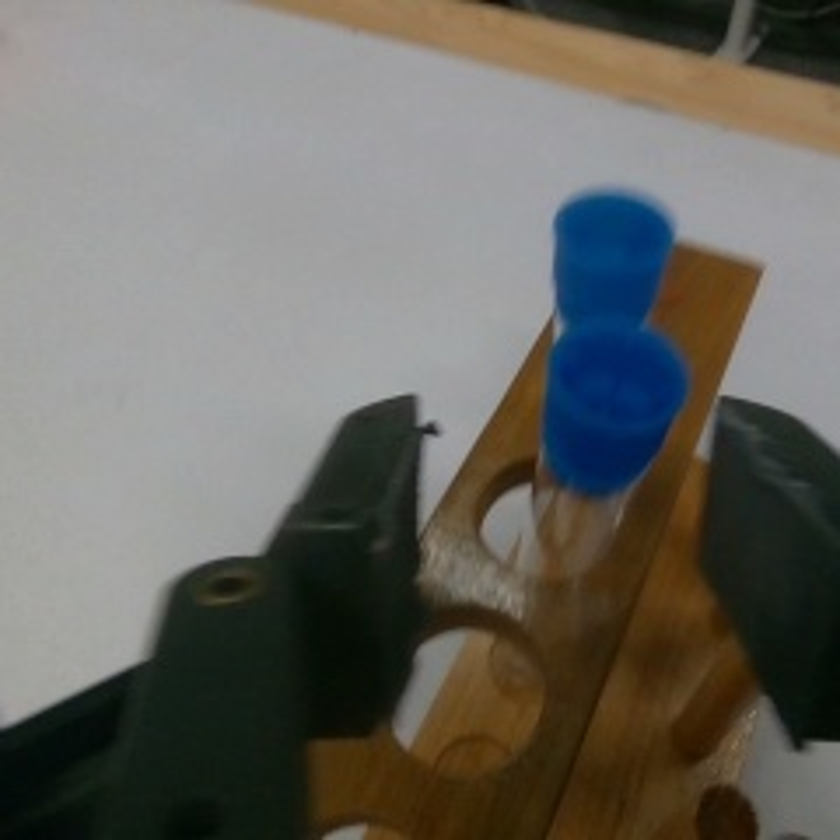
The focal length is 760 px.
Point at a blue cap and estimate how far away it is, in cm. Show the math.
Location: (617, 372)
Endpoints: (604, 493), (625, 326)
Size in pixels = sqrt((625 - 604)^2 + (493 - 326)^2) = 168 px
Physical size ≈ 1.8 cm
Depth = focal length * physical size / size in pixels = 760 * 1.8 / 168 = 8.1 cm
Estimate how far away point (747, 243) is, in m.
0.29
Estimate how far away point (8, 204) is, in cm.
31.0
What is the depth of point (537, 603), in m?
0.12
